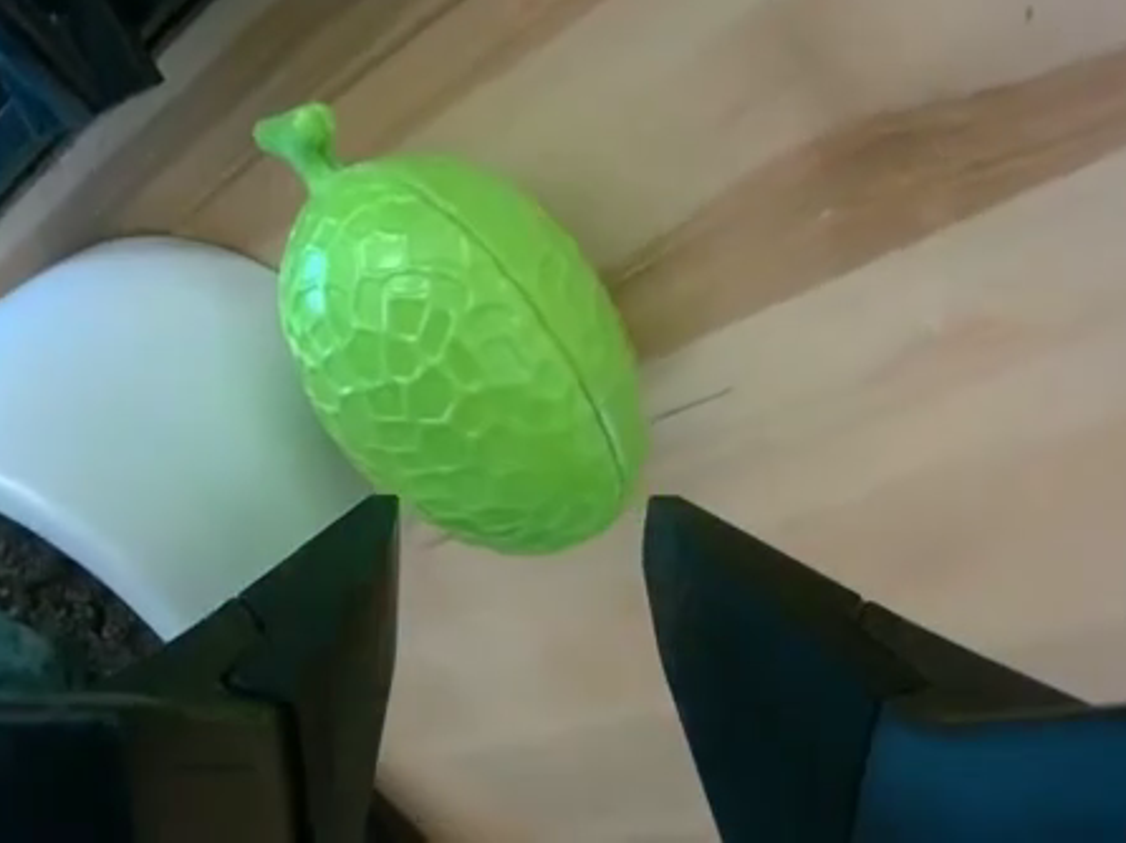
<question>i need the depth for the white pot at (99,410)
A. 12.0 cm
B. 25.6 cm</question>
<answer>A.</answer>
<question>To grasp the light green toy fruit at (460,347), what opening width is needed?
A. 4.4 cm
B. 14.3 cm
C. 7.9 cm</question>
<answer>A.</answer>
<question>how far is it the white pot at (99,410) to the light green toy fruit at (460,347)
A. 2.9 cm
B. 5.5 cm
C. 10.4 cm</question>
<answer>B.</answer>
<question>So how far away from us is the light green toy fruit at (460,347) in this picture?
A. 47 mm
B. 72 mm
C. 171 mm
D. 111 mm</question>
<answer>D.</answer>
